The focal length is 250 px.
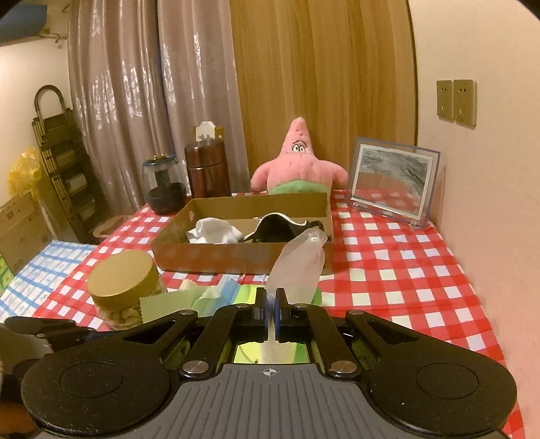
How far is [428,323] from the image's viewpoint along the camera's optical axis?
0.288 meters

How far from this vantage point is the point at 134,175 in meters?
1.816

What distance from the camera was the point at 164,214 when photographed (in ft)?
2.272

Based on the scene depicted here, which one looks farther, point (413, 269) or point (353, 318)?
point (413, 269)

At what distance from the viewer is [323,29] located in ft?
1.604

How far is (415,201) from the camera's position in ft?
1.581

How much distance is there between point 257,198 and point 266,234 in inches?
6.82

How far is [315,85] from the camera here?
58.1cm

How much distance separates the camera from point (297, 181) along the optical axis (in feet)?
1.861

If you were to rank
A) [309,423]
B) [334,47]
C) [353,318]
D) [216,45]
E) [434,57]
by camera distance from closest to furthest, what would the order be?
[309,423] < [353,318] < [434,57] < [334,47] < [216,45]

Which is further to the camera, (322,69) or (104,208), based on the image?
(104,208)

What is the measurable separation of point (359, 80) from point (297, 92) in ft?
0.566

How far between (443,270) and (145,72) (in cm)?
191.2

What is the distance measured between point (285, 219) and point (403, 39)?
1.958 ft

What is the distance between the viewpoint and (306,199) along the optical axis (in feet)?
1.868

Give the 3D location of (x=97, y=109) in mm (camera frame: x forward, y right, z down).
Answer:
(1539, -1423, -1028)

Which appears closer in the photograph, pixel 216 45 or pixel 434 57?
pixel 434 57

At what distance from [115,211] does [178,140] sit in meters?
1.069

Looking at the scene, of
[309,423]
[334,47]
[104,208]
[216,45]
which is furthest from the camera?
[104,208]

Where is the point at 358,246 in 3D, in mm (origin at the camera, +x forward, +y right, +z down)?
(470, 172, 25)

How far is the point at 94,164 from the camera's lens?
1853 mm

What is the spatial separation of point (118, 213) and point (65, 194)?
0.580m

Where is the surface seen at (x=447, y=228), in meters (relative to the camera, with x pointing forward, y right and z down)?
(0.446, 0.382, -0.011)
